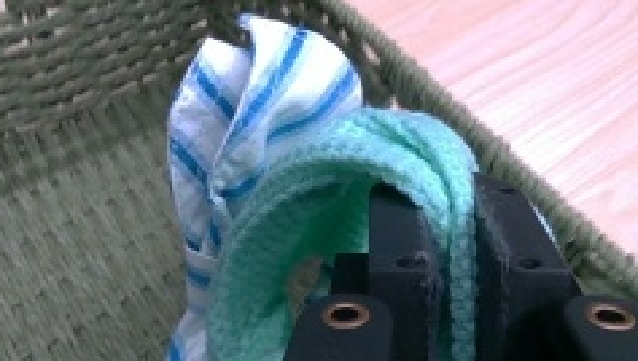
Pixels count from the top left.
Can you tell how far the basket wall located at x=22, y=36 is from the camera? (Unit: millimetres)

284 mm.

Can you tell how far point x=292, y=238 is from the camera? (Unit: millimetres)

123 mm.

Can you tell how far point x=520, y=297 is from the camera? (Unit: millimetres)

75 mm.

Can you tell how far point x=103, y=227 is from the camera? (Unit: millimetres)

289 mm.

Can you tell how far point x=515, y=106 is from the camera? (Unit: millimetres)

342 mm.

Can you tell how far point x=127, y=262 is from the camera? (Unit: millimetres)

279 mm.

